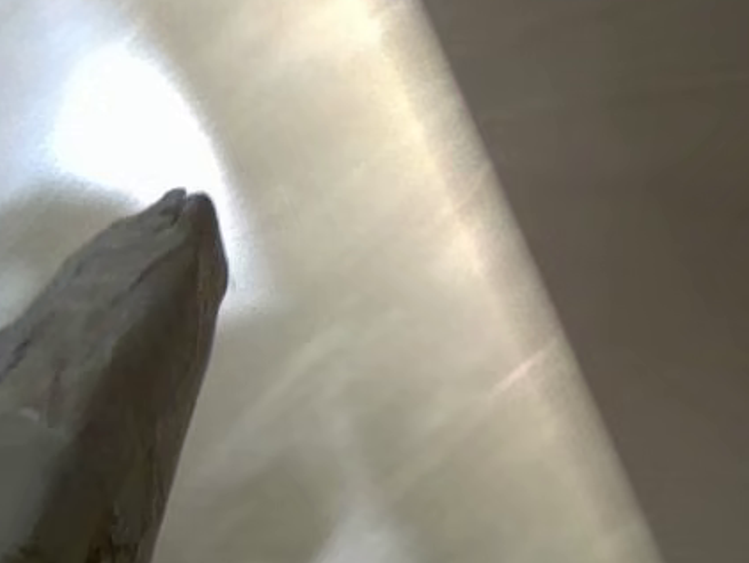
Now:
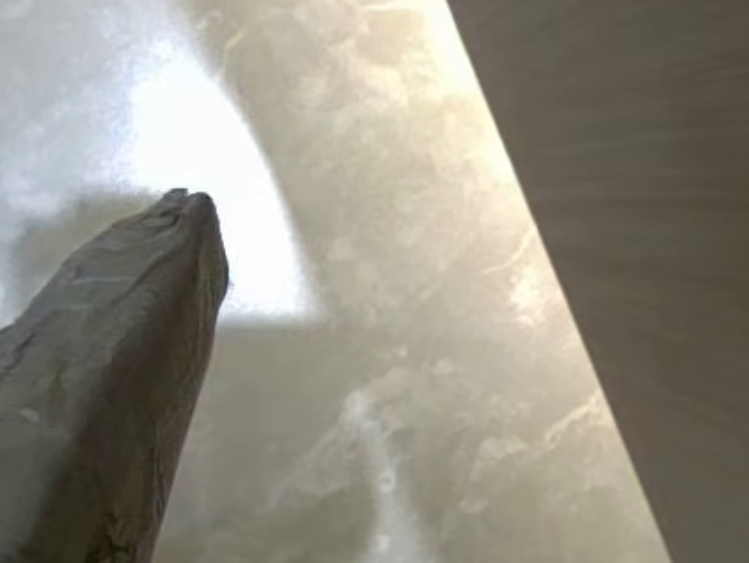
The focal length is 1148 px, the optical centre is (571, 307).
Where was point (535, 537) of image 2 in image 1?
[495, 489]
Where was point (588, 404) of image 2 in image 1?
[545, 350]
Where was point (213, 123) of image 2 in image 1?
[140, 66]
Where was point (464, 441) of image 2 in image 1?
[418, 392]
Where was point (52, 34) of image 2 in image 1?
out of view
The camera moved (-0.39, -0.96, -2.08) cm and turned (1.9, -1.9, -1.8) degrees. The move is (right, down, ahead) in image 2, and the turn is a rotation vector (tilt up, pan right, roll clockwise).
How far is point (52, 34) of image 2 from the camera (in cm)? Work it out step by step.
In image 1: out of view, so can't triangulate
Depth ≈ 53.6 cm
